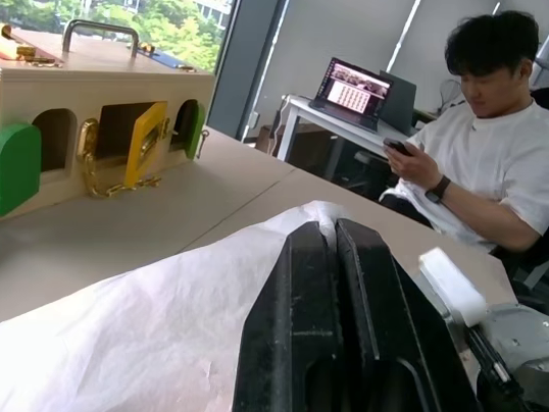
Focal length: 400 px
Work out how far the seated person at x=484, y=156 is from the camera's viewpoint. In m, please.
approximately 0.951 m
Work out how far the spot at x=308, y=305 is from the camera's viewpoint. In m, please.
approximately 0.064 m
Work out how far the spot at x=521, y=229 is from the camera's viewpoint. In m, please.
approximately 0.852 m
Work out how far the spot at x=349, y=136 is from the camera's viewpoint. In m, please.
approximately 1.397 m
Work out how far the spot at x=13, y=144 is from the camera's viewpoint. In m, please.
approximately 0.297 m
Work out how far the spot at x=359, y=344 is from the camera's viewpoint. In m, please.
approximately 0.060 m
